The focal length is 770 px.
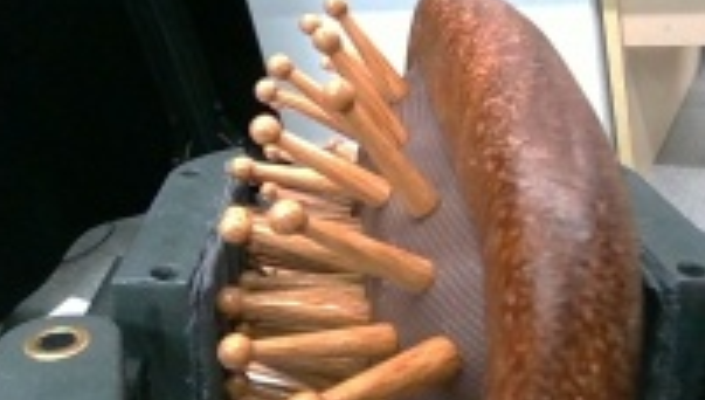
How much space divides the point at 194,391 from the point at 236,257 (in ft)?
0.059

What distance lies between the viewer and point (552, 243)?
70 millimetres

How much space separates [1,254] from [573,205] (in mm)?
1518

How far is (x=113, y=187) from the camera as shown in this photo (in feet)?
5.221

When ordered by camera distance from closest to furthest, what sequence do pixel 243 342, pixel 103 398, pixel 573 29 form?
pixel 103 398 → pixel 243 342 → pixel 573 29

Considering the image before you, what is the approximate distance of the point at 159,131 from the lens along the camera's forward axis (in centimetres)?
163.0

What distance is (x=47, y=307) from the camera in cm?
148.7

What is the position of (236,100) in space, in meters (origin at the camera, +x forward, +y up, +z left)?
(1.506, 0.200, 0.231)

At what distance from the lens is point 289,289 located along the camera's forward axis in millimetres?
96

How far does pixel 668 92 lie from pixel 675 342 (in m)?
1.653

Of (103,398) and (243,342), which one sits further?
(243,342)

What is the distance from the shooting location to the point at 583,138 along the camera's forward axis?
0.076m

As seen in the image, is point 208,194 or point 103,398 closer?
point 103,398

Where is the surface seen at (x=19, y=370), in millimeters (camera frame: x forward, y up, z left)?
(70, -16, 31)

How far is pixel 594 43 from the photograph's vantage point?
4.331ft

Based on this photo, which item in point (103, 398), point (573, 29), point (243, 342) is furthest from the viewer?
point (573, 29)

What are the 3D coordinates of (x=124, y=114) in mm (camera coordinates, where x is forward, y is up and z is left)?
(1559, 179, 473)

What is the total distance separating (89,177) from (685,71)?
131.1cm

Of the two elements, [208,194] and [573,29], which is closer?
[208,194]

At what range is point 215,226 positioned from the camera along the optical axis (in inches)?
3.60

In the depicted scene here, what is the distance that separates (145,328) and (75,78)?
1493 mm

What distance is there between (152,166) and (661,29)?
1.046m

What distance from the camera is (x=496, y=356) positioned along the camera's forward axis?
70 millimetres
